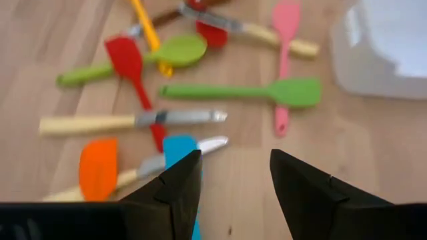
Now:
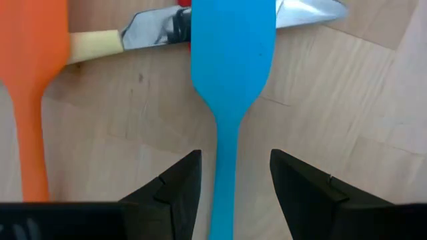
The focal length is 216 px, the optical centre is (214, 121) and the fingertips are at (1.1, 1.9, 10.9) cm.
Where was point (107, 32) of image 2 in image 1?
[131, 170]
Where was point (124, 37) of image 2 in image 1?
[138, 171]
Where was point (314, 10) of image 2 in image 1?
[215, 142]
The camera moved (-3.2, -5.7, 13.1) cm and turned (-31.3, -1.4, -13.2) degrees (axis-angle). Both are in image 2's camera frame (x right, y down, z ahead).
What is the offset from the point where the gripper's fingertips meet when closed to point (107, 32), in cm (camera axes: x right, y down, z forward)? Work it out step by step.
In image 1: (131, 170)
Lens distortion: small
Corrected for the turn = (131, 170) rotated by (31.3, 1.4, 13.2) degrees = (138, 29)
Disparity in x = 138 - 107 = 31 px
Pixels from centre = 138 - 214 = -76 px
Depth = (focal length · move right - pixels from centre · move ahead) / disparity = (216 · (-3.2) - (-76) · 13.1) / 31 = (-691.2 - (-995.6)) / 31 = 304.4 / 31 = 9.8 cm
Right of the camera = (x - centre x) · depth / focal length = (107 - 214) · 9.8 / 216 = -4.9 cm
Down from the camera = (y - centre y) · depth / focal length = (32 - 121) · 9.8 / 216 = -4.0 cm
Offset = (right, down, depth) - fingertips = (-4.9, -4.0, 9.8) - (1.1, 1.9, 10.9) = (-6.0, -5.9, -1.1) cm
Would the fingertips close on that exact spot? no
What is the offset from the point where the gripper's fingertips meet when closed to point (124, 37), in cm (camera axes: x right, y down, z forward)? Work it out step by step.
In image 1: (138, 171)
Lens distortion: small
Corrected for the turn = (138, 171) rotated by (31.3, 1.4, 13.2) degrees = (145, 31)
Disparity in x = 145 - 124 = 21 px
Pixels from centre = 145 - 214 = -69 px
Depth = (focal length · move right - pixels from centre · move ahead) / disparity = (216 · (-3.2) - (-69) · 13.1) / 21 = (-691.2 - (-903.9)) / 21 = 212.7 / 21 = 10.1 cm
Right of the camera = (x - centre x) · depth / focal length = (124 - 214) · 10.1 / 216 = -4.2 cm
Down from the camera = (y - centre y) · depth / focal length = (37 - 121) · 10.1 / 216 = -3.9 cm
Offset = (right, down, depth) - fingertips = (-4.2, -3.9, 10.1) - (1.1, 1.9, 10.9) = (-5.3, -5.8, -0.8) cm
Would the fingertips close on that exact spot? no
